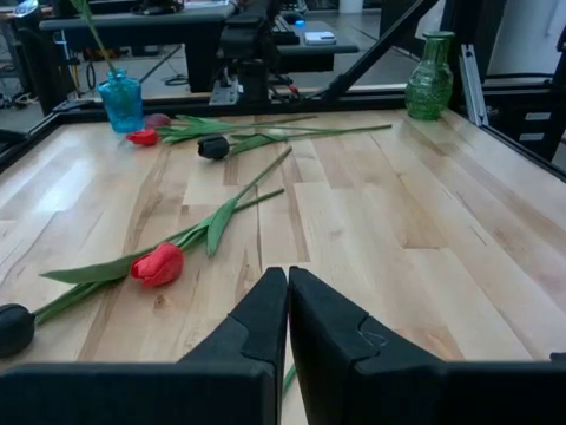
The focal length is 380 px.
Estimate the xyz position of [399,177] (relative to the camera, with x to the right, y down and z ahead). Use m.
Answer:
(0.145, -0.044, 0.496)

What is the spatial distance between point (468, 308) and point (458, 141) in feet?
1.229

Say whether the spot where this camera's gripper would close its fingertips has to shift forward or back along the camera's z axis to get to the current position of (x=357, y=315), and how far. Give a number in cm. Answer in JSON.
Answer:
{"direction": "back", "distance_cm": 3.4}

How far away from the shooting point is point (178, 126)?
2.151 feet

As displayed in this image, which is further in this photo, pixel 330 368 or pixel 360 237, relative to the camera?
pixel 360 237

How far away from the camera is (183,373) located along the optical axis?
1.33 inches

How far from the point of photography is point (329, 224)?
40.1 centimetres

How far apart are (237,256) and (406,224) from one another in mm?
177

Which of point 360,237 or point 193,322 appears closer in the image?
point 193,322

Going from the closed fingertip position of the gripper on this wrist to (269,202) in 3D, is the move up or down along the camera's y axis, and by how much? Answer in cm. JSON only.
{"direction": "up", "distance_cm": 3.1}

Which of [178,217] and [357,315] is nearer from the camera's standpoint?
[357,315]

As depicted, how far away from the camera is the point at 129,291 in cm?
31.2

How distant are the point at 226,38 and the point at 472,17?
0.415 m

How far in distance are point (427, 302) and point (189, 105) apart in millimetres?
578

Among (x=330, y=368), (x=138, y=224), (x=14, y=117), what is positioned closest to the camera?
(x=330, y=368)

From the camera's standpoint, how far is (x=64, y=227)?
0.392 metres

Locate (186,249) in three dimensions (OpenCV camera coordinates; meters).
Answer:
(-0.093, 0.036, 0.362)

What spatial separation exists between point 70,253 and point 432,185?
412mm

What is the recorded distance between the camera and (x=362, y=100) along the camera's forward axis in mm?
740

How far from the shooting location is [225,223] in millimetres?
395

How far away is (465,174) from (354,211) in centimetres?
17.9

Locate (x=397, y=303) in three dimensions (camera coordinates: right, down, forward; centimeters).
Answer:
(8.9, 7.2, 30.5)

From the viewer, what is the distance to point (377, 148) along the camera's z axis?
578 mm

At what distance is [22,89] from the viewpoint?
11.698ft

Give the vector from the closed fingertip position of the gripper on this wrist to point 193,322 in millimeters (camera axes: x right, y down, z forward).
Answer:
(-69, 64, 175)

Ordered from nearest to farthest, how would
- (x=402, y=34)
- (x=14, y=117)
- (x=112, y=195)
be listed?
1. (x=112, y=195)
2. (x=402, y=34)
3. (x=14, y=117)

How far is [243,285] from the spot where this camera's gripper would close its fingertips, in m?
0.218
